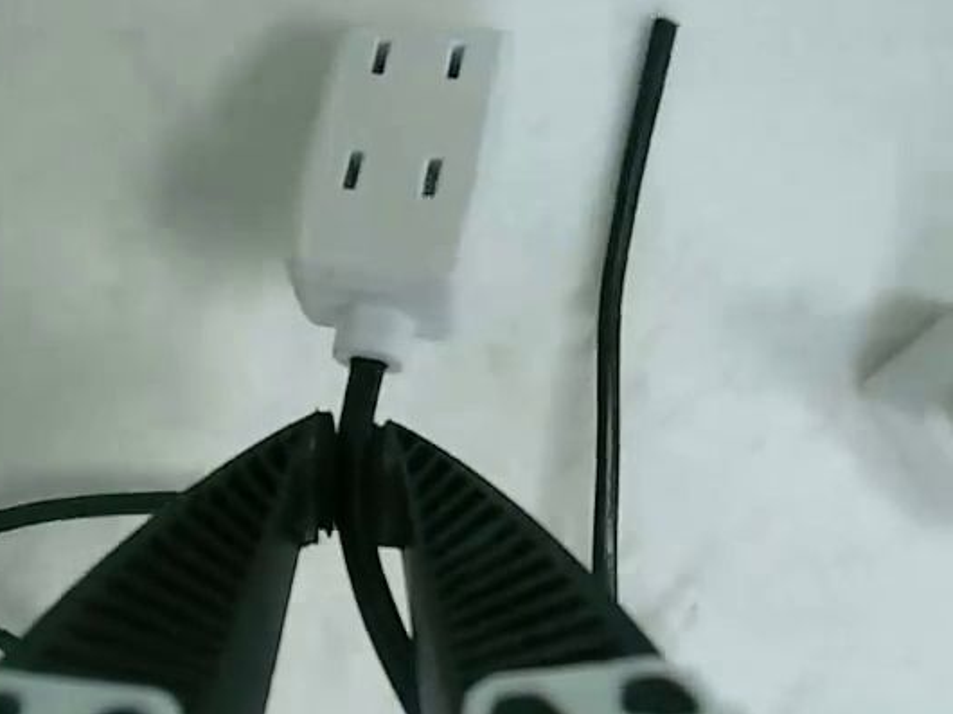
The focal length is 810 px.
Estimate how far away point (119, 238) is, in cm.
15.0
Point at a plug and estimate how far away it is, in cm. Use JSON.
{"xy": [396, 146], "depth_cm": 13.0}
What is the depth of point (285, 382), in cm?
15.7
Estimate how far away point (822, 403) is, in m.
0.17
